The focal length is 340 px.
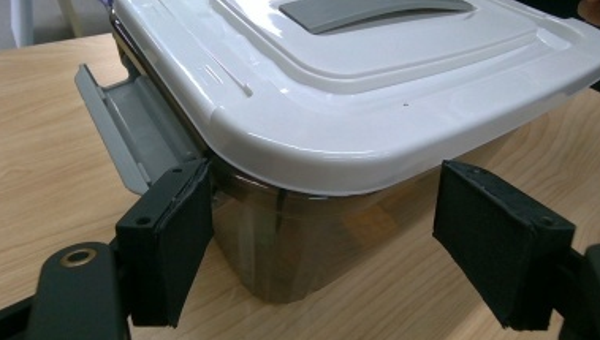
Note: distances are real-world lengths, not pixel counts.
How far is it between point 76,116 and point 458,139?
11.77 inches

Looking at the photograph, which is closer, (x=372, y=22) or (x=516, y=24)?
(x=372, y=22)

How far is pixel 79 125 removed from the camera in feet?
0.916

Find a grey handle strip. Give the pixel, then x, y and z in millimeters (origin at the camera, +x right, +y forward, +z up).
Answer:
(369, 3), at (37, 179, 87)

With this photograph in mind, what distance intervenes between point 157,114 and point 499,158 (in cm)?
30.5

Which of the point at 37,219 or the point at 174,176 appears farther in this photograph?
the point at 37,219

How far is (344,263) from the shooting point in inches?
8.57

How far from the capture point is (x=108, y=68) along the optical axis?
0.339 metres

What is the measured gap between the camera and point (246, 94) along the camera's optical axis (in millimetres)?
122

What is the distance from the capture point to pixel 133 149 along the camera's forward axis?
0.108 meters

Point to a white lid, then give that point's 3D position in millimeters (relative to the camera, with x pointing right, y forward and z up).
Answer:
[369,75], at (26, 128, 36)

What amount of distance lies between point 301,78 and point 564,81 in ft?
0.422

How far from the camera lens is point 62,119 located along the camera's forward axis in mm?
281

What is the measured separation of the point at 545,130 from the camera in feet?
1.190

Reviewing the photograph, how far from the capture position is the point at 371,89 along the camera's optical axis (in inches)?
4.94

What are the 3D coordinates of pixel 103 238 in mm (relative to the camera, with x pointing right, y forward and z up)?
(-124, 214, -43)

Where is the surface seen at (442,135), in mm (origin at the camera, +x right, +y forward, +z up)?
(47, 115, 12)

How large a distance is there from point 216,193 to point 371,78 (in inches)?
2.71

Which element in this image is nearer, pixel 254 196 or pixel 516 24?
pixel 254 196
